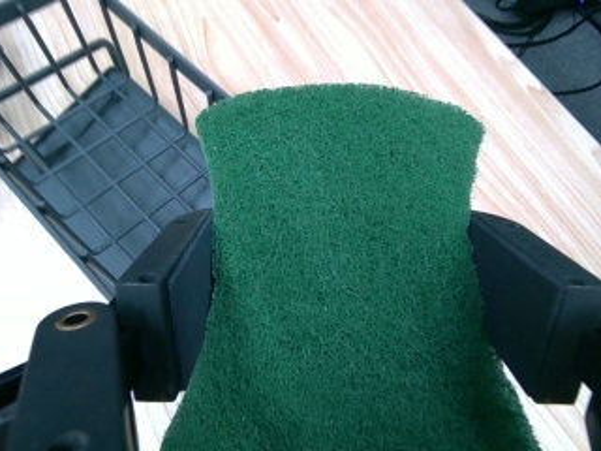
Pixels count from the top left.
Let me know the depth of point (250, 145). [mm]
93 millimeters

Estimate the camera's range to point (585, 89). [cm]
129.8 centimeters

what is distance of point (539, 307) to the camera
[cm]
7.1 centimeters

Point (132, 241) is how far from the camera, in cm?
22.3 centimeters

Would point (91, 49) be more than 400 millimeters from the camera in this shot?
Nope

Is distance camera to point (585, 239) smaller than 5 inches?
Nope

